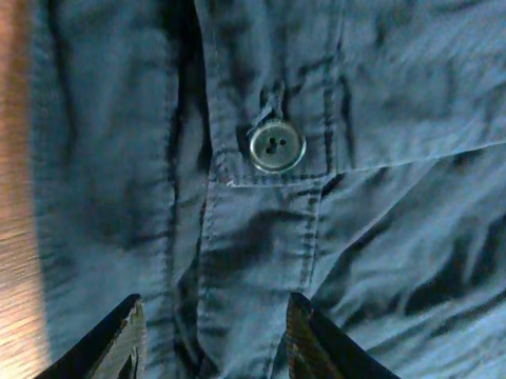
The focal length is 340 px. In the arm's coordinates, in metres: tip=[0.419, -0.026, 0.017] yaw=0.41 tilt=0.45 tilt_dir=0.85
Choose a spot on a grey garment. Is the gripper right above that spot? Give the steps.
Grey garment: pixel (136, 182)
Spot straight below the gripper: (184, 269)
Gap right in the picture ≈ -0.015 m
Gap up in the picture ≈ 0.031 m
Picture right, in the arm's axes = (cos(yaw), sin(yaw)) = (cos(0.41), sin(0.41)) = (0.917, 0.399)
Picture up, in the arm's axes = (-sin(yaw), cos(yaw)) = (-0.399, 0.917)
Move = gap right × picture right + gap up × picture up = -0.015 × (0.917, 0.399) + 0.031 × (-0.399, 0.917) = (-0.026, 0.022) m
Target = tip + move = (0.419, -0.026) + (-0.026, 0.022) = (0.393, -0.004) m
Length of the move = √((-0.026)² + 0.022²) = 0.034 m
Lined up (within 0.02 m)? 0.034 ≥ 0.02, so no
